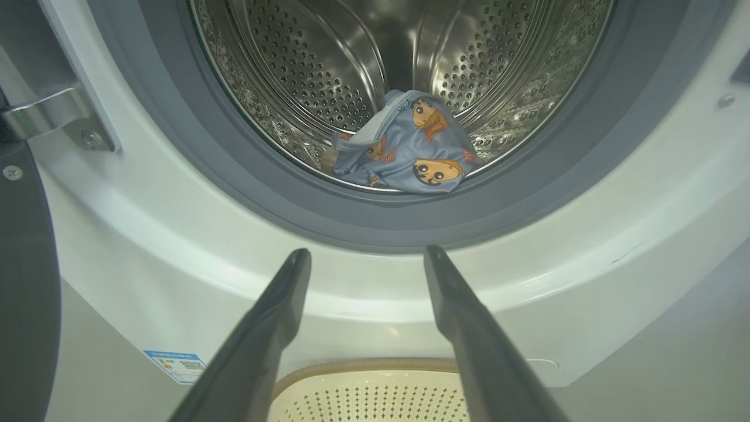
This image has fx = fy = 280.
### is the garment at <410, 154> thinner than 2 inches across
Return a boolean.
False

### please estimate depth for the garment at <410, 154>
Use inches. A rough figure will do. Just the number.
11

